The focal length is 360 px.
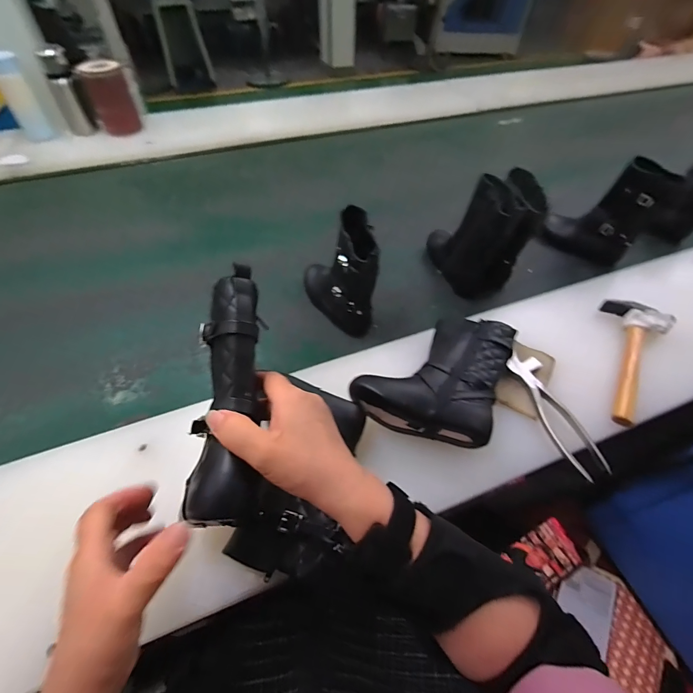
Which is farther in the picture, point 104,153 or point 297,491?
point 104,153

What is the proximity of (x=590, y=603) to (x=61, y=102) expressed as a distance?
1616mm

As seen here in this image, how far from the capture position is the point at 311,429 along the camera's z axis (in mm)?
270

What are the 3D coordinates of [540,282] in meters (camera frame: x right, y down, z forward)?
(0.421, -0.138, 0.787)

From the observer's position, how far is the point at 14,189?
2.913 feet

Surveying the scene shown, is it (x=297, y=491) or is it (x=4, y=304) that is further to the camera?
(x=4, y=304)

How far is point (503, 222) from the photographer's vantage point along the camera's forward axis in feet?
1.87

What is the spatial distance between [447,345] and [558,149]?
1.12 m

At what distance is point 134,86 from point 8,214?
1.07 m

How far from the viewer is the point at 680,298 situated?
738mm

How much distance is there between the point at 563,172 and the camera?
1.17 meters

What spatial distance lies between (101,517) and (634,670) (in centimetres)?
70.8

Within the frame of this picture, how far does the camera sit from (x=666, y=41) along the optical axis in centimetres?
187.5

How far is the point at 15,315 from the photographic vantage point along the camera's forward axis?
0.76 m

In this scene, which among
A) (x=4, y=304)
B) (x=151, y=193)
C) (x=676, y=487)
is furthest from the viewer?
(x=151, y=193)

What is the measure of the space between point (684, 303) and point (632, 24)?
6.519ft

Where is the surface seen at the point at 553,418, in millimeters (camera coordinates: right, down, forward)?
(275, 96, 482)

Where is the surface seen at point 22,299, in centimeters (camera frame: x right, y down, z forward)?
(-69.8, -10.1, 78.3)

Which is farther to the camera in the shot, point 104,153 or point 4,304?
point 104,153

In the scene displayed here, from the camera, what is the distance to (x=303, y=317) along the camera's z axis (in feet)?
2.23

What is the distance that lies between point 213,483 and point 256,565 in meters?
0.14

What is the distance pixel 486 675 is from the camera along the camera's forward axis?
24.9 centimetres

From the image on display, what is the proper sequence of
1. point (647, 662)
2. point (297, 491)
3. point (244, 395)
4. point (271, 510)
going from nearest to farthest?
point (297, 491) → point (244, 395) → point (271, 510) → point (647, 662)
